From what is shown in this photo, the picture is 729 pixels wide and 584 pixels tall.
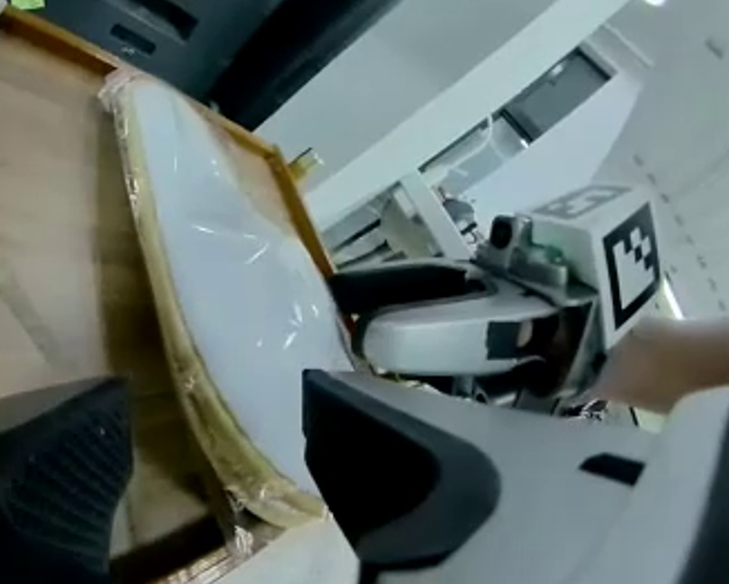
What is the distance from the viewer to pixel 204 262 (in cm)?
12.4

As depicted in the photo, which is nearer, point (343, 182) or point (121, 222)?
point (121, 222)

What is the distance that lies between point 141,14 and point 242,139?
0.472 m

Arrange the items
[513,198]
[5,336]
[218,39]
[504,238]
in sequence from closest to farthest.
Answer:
[5,336] → [504,238] → [218,39] → [513,198]

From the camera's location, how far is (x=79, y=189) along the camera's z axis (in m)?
0.115

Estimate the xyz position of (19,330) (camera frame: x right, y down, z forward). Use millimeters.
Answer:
(-116, 21, 78)

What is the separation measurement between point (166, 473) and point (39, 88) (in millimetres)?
209

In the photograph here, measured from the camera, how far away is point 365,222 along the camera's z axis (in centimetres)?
141.4

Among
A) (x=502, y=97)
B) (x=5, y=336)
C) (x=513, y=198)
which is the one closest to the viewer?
(x=5, y=336)

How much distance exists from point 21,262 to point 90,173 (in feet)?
0.218

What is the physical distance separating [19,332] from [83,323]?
27 millimetres

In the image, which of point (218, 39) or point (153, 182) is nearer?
point (153, 182)

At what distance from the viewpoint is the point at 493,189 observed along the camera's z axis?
5367mm

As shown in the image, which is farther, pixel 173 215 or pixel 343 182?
pixel 343 182

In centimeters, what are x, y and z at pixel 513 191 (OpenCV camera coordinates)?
(233.8, -142.4, 528.3)

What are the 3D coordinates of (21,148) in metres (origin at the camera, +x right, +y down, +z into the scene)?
(-0.149, -0.061, 0.088)

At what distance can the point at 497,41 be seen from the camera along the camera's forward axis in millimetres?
540

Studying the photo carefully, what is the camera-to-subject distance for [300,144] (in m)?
0.677

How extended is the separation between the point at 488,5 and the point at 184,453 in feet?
2.622

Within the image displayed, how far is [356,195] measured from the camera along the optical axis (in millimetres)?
774

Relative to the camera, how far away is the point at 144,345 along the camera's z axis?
0.423ft

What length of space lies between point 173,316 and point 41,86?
0.505 ft

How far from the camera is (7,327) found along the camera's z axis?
0.245 feet
